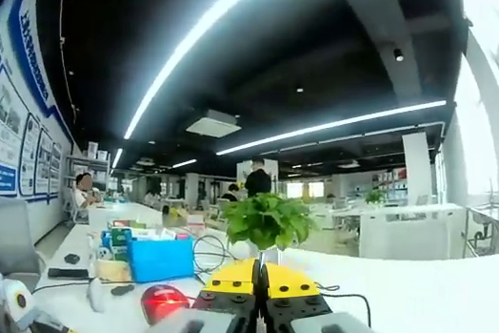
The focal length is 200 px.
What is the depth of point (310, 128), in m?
4.148
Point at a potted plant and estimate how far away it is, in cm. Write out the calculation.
Location: (270, 220)
Opposite edges: (226, 223), (313, 219)
Size in the image = √((313 - 226)² + (223 - 219)²) = 87 px
True size ≈ 33.1 cm
Distance = focal length · true size / size in the image = 200 · 33.1 / 87 = 76.1 cm
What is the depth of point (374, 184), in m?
4.783
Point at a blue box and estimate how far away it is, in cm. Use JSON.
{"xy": [161, 259], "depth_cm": 51.9}
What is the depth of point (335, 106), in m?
3.406
